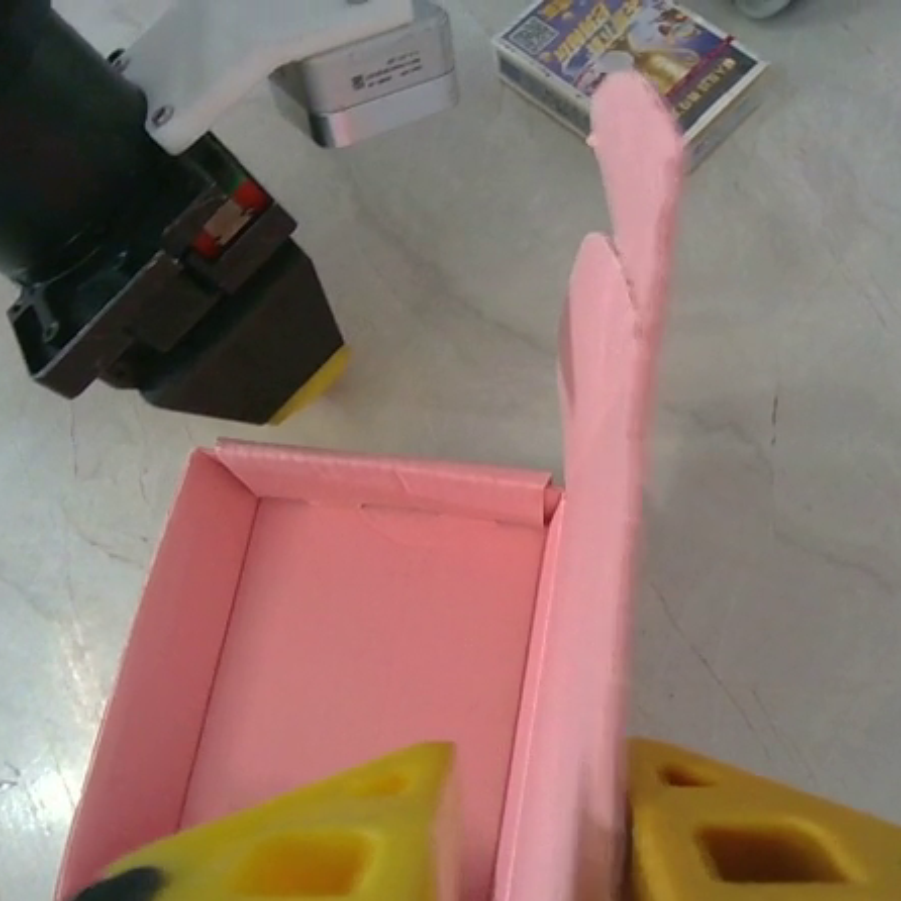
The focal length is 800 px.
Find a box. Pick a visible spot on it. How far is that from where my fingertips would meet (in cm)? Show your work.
Where the fingertips would meet: at (532, 786), depth ≈ 9.3 cm
Box: at (562, 45), depth ≈ 29.8 cm
Forward = object depth - fingertip depth = 29.8 - 9.3 = 20.5 cm
Right of the fingertips ≈ 1.5 cm
Down from the fingertips ≈ -20.2 cm
Distance = sqrt(forward^2 + right^2 + down^2) = sqrt(20.5^2 + 1.5^2 + (-20.2)^2) = 28.8 cm
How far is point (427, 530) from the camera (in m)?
0.264
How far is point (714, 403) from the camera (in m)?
0.273
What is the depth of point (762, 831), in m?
0.070
